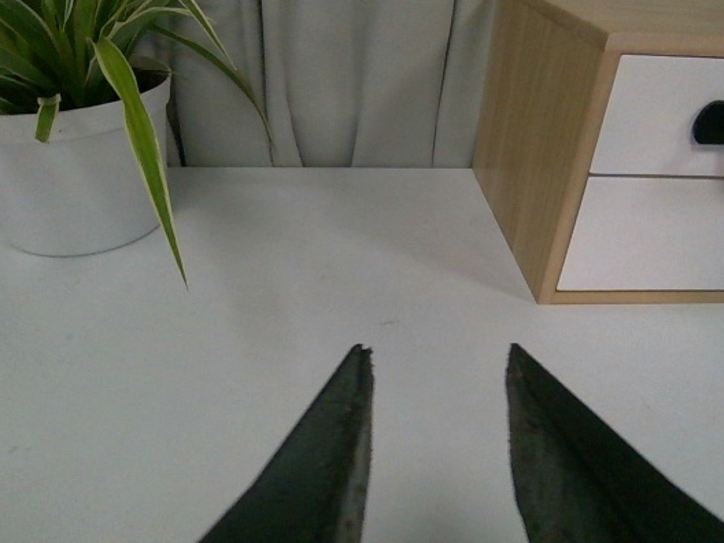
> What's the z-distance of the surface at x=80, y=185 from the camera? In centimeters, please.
43.0 centimeters
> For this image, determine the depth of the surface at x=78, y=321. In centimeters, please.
40.3 centimeters
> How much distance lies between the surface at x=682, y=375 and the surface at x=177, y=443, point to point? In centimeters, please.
33.6 centimeters
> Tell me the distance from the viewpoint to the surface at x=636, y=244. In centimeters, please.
40.1 centimeters
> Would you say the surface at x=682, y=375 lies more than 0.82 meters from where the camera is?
no
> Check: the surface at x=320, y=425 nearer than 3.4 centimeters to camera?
no
